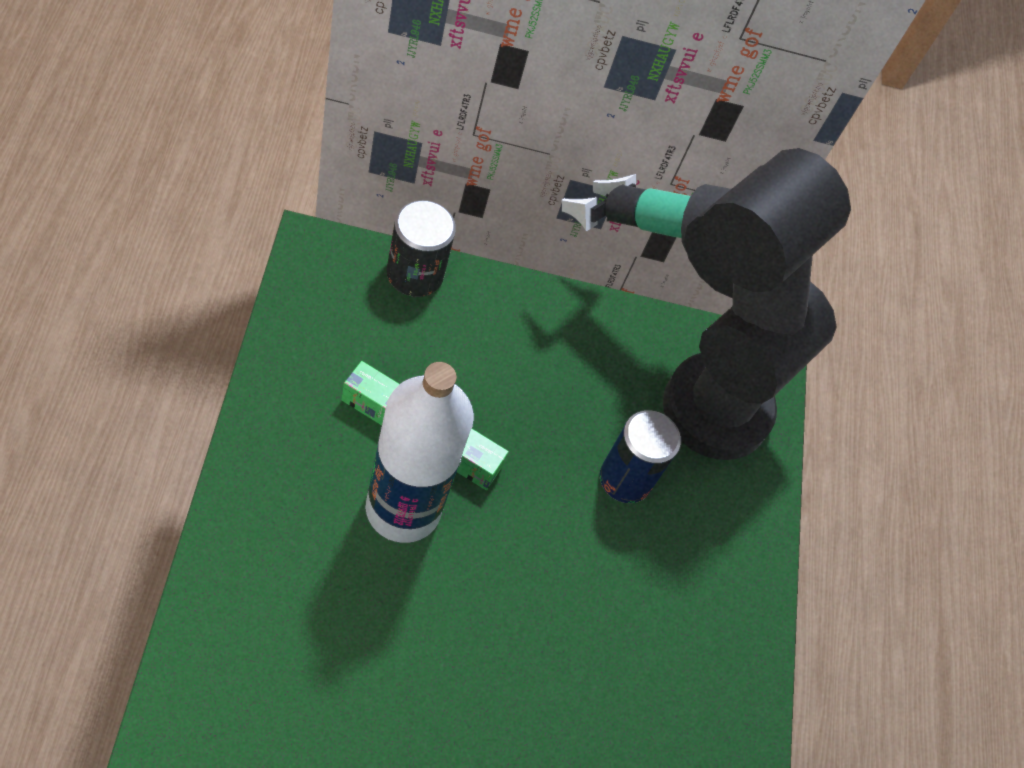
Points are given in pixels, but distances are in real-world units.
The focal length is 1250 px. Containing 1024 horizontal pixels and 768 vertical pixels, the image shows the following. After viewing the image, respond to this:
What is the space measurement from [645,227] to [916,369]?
1.203m

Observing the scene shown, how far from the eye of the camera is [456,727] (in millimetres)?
1328

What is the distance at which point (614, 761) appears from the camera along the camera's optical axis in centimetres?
134.2

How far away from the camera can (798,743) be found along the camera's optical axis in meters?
2.044

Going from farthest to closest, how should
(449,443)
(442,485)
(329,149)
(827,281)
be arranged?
(827,281)
(329,149)
(442,485)
(449,443)

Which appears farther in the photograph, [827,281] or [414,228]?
[827,281]

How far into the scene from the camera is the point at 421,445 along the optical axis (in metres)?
1.213

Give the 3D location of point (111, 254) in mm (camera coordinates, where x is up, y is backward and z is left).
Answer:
(233, -2248, 721)

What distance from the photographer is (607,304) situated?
5.350 feet

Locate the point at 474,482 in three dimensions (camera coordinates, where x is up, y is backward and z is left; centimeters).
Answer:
(-11.6, -146.8, 4.4)

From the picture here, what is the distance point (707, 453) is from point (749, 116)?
525 millimetres

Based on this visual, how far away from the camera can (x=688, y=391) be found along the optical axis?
5.075 ft

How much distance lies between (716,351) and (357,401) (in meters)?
0.421

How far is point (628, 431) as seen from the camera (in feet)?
4.599

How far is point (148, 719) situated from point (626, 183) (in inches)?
31.97

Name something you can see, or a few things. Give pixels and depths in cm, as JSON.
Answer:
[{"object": "can", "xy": [420, 248], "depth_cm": 148.8}]

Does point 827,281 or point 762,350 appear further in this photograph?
point 827,281

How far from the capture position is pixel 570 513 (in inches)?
58.06
